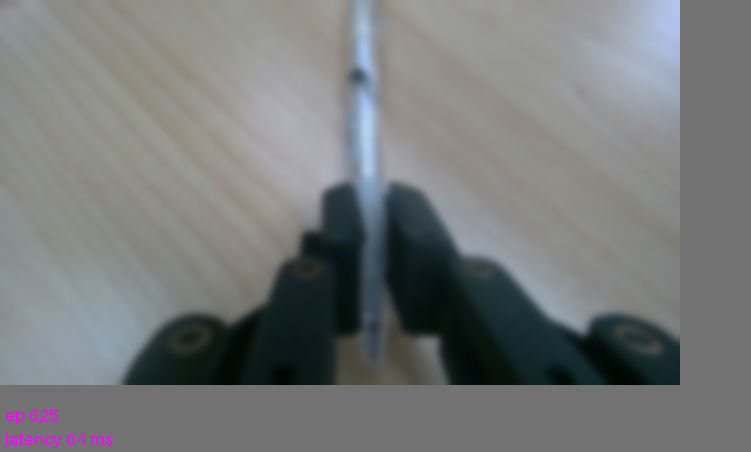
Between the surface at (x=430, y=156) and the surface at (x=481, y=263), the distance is 62 millimetres.
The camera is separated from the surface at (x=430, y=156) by 125 millimetres.
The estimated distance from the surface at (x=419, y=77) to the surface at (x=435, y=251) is 89 millimetres.
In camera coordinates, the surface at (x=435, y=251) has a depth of 70 millimetres.
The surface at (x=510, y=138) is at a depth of 126 millimetres.
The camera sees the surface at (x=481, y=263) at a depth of 70 millimetres.
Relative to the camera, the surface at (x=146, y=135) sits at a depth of 133 millimetres.
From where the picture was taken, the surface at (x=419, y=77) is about 137 millimetres away.
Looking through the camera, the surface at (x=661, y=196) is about 117 millimetres away.
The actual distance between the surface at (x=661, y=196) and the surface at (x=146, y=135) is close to 185 millimetres.
